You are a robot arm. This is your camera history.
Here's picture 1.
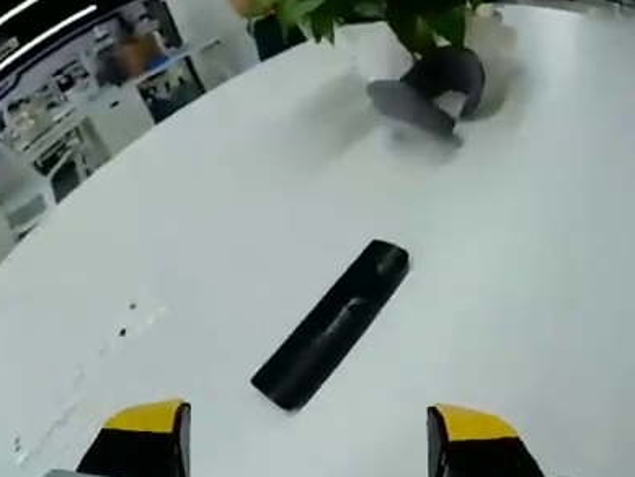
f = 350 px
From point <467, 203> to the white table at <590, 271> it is 131 millimetres.
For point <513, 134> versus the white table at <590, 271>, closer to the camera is the white table at <590, 271>.
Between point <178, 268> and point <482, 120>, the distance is 408 millimetres.
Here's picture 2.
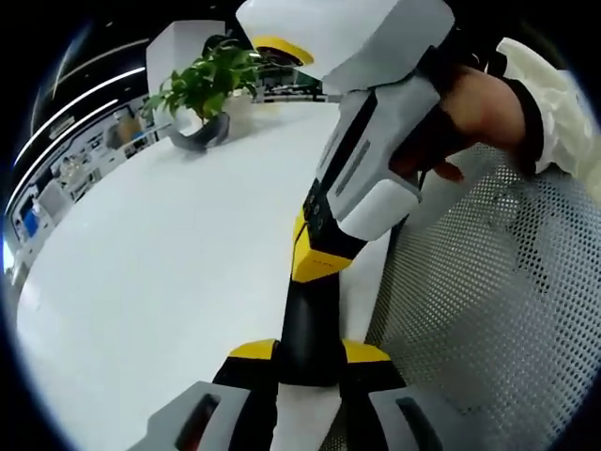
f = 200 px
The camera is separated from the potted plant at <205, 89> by 355 millimetres.
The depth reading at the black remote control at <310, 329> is 111 millimetres.
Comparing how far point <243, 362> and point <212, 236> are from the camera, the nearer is point <243, 362>.
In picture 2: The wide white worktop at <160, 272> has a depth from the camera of 164 millimetres.
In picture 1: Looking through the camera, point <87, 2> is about 3058 millimetres away.
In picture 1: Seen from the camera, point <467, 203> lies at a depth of 299 millimetres.
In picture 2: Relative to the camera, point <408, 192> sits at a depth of 63 millimetres.
